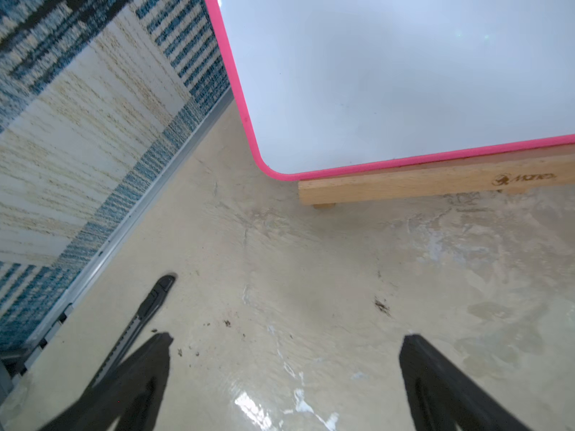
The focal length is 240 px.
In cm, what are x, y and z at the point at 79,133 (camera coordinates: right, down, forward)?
(-21.3, -7.9, 24.8)

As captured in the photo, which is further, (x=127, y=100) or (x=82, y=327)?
(x=127, y=100)

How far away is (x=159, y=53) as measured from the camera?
0.857 feet

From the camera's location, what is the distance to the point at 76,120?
0.240 m

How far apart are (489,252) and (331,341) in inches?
5.63

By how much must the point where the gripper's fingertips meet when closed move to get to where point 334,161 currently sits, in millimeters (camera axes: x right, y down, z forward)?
(32, -83, 72)

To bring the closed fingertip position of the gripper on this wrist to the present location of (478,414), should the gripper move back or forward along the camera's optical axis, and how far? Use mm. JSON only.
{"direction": "back", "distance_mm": 30}

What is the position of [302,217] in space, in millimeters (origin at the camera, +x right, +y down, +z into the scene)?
(14, 2, 228)

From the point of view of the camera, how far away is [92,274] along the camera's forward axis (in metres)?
0.259

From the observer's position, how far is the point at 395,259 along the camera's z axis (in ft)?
0.666

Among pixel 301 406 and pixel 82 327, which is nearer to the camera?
pixel 301 406

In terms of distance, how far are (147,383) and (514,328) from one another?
23.3 cm

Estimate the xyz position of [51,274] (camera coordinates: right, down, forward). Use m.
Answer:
(-0.270, 0.063, 0.280)

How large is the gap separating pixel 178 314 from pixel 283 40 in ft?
0.727

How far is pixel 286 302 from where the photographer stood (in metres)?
0.210

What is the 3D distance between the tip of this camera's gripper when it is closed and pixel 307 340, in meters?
0.114

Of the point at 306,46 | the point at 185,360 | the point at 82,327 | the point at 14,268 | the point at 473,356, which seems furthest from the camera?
the point at 14,268

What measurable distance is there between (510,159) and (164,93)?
0.337 meters

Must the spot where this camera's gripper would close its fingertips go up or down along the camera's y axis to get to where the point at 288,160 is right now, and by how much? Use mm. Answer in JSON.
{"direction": "up", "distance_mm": 84}

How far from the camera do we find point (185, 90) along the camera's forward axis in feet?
0.995

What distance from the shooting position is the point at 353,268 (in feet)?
0.681

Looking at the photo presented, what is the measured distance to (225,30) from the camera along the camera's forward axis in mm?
115

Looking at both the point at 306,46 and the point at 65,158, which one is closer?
the point at 306,46

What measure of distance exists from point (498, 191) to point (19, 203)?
44.4 cm

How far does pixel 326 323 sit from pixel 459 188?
13.8 centimetres

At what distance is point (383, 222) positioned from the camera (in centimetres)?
21.3

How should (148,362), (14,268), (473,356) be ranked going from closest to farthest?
(148,362) < (473,356) < (14,268)
